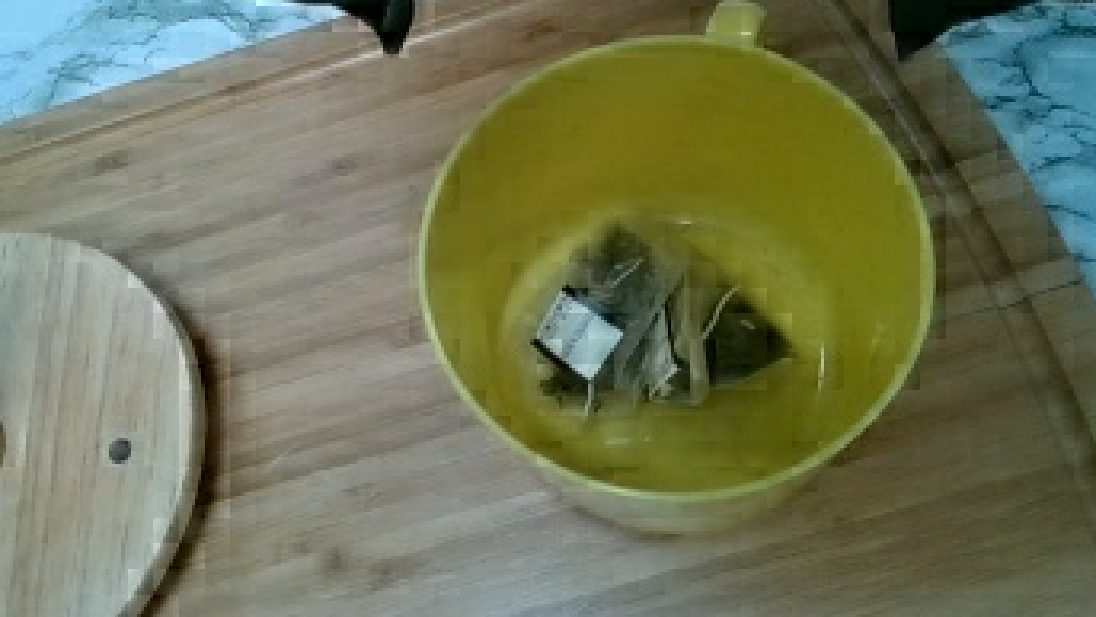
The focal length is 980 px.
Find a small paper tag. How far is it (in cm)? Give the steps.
Pixel: (576, 337)
Endpoints: (547, 315), (608, 357)
Apparent size = √((608 − 547)² + (357 − 315)²) = 74 px
Physical size ≈ 2.0 cm
Distance from the camera = focal length × physical size ÷ apparent size = 980 × 2.0 ÷ 74 = 26.5 cm
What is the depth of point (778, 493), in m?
0.208
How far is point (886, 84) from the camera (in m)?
0.309
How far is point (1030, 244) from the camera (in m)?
0.279
